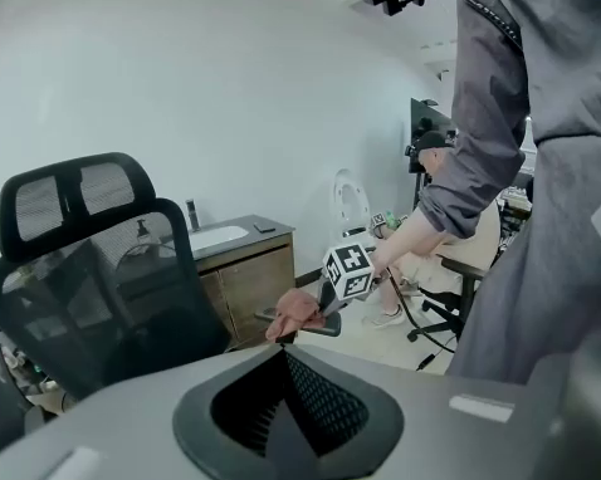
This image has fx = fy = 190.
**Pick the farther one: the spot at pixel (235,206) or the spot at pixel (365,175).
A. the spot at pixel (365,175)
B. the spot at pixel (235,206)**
A

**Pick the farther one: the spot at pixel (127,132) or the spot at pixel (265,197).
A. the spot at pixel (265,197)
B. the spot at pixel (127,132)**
A

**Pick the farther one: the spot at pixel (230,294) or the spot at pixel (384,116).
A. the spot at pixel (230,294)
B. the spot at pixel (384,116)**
B

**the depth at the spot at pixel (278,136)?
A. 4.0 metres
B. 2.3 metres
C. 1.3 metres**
C

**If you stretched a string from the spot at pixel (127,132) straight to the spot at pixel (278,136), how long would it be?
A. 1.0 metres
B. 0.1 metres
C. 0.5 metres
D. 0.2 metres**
A

